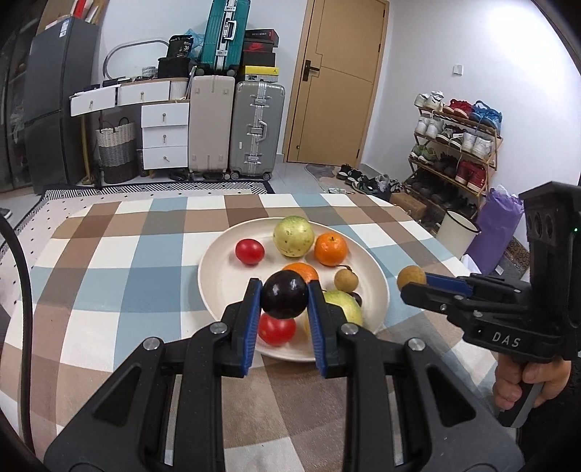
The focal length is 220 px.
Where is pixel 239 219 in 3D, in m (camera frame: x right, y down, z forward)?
(-0.068, -0.012, 0.333)

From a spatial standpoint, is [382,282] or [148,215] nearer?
[382,282]

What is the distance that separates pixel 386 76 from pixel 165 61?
2.096 metres

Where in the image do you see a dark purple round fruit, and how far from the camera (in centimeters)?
(284, 293), 10.7 centimeters

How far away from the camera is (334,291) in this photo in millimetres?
175

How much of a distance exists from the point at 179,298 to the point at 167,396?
155 mm

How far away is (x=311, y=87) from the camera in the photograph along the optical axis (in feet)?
5.857

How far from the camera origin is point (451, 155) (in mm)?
1224

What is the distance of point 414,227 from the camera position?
40.7cm

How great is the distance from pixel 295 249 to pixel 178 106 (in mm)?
1439

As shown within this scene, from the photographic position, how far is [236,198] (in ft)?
1.274

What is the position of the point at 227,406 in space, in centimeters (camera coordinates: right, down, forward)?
(-4.1, 13.0, 12.0)

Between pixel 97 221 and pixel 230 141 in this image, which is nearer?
pixel 97 221

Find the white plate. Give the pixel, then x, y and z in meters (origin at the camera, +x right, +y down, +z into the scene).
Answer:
(217,275), at (-0.069, 0.050, 0.220)

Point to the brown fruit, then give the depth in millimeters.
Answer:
(411, 277), 159 millimeters

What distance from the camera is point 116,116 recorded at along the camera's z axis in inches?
53.10

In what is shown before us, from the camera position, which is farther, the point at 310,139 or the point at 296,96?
the point at 310,139

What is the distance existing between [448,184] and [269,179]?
1.385 metres

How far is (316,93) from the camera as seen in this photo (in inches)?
72.03

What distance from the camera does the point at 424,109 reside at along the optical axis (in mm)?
1222
